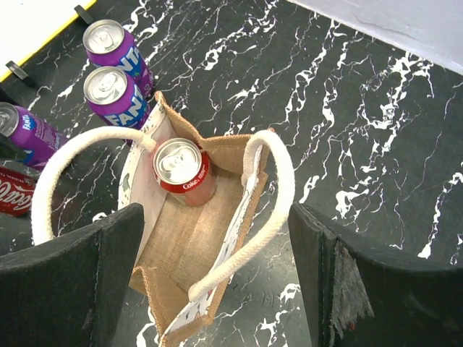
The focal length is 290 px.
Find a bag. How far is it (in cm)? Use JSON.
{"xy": [190, 252], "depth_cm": 39.5}
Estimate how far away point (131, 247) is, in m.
0.119
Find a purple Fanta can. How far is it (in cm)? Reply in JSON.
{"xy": [110, 45], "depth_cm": 36.2}
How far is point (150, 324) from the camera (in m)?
0.374
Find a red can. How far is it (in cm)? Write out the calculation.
Pixel: (184, 173)
Opposite edges: (170, 191), (200, 152)
Span in pixels = √((200 - 170)² + (191 - 152)²) = 49 px
Physical span ≈ 5.5 cm
Depth = focal length · physical span / span in pixels = 290 · 5.5 / 49 = 32.6 cm
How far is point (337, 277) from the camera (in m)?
0.091
